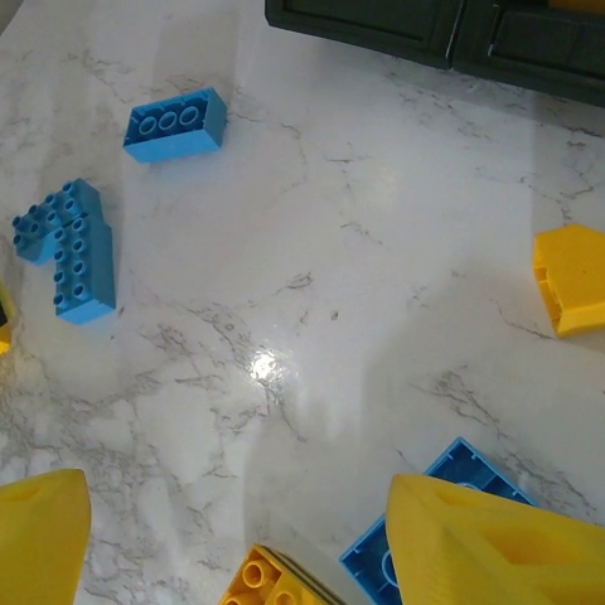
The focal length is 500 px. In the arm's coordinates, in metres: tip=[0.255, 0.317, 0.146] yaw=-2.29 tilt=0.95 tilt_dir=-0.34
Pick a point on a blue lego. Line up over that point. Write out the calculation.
Blue lego: at (464, 465)
Going straight down, the gripper lands at: (389, 516)
Error right in the image ≈ 0.032 m
Error up in the image ≈ 0.016 m
Image right, in the arm's axes = (cos(yaw), sin(yaw)) = (cos(-2.29), sin(-2.29)) = (-0.659, -0.752)
Image up, in the arm's axes = (-sin(yaw), cos(yaw)) = (0.752, -0.659)
Move = error right × image right + error up × image up = 0.032 × (-0.659, -0.752) + 0.016 × (0.752, -0.659) = (-0.009, -0.035) m
New position = tip + move = (0.255, 0.317) + (-0.009, -0.035) = (0.246, 0.282) m
Distance to move = √((-0.009)² + (-0.035)²) = 0.036 m
Lined up before moving (within 0.02 m)? 0.036 ≥ 0.02, so no
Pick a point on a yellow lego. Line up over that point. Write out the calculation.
Yellow lego: at (274, 586)
Going straight down, the gripper lands at: (389, 516)
Error right in the image ≈ -0.043 m
Error up in the image ≈ -0.025 m
Image right, in the arm's axes = (cos(yaw), sin(yaw)) = (cos(-2.29), sin(-2.29)) = (-0.659, -0.752)
Image up, in the arm's axes = (-sin(yaw), cos(yaw)) = (0.752, -0.659)
Move = error right × image right + error up × image up = -0.043 × (-0.659, -0.752) + (-0.025) × (0.752, -0.659) = (0.010, 0.049) m
New position = tip + move = (0.255, 0.317) + (0.010, 0.049) = (0.265, 0.366) m
Distance to move = √(0.010² + 0.049²) = 0.050 m
Lined up before moving (within 0.02 m)? 0.050 ≥ 0.02, so no
